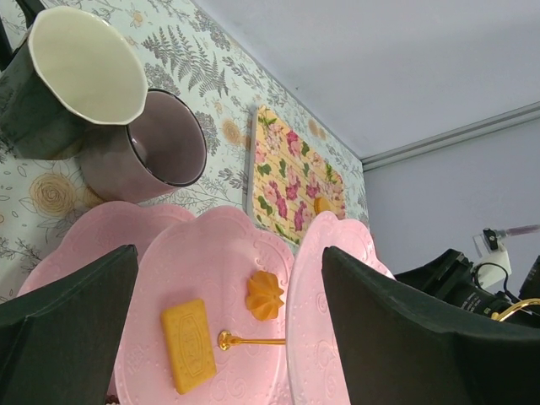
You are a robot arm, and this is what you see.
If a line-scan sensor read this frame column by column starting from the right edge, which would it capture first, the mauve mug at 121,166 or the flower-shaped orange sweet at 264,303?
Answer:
the flower-shaped orange sweet
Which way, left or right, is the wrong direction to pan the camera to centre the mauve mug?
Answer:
right
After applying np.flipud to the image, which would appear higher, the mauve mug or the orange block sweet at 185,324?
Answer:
the orange block sweet
